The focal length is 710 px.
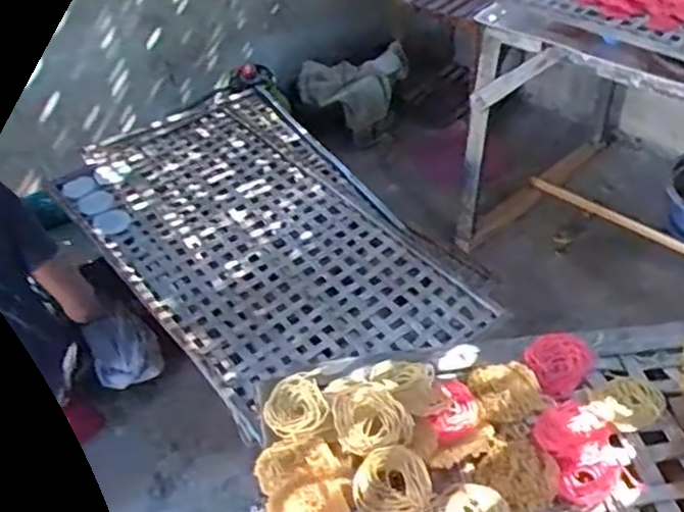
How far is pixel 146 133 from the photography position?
181.7 centimetres

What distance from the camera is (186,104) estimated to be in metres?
2.03

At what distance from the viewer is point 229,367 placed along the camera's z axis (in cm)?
136.1

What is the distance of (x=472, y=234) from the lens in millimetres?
2052

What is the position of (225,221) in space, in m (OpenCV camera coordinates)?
(-0.265, -0.078, 1.619)

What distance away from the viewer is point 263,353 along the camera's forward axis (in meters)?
1.38

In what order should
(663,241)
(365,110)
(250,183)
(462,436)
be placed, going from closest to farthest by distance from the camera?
(462,436) → (250,183) → (663,241) → (365,110)

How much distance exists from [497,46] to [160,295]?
37.26 inches

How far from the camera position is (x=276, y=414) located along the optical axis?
647mm

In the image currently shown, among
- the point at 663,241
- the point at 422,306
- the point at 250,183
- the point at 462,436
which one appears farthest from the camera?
the point at 663,241

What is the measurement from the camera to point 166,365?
158.7 centimetres

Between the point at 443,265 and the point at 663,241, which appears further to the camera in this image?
the point at 663,241

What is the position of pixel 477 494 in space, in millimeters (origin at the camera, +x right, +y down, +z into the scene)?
(112, 197, 591)

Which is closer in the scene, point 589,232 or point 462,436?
point 462,436

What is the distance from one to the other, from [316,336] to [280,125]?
681mm

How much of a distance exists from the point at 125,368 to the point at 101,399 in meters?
0.09

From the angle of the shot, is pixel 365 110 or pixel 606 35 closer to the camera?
pixel 606 35

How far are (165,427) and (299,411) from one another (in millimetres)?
997

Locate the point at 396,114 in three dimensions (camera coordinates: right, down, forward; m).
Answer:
(0.175, -0.452, 2.285)

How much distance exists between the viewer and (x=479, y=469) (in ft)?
1.98

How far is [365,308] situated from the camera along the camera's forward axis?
147.9cm

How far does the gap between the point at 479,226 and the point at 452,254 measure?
499 millimetres

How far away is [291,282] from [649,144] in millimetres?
1362
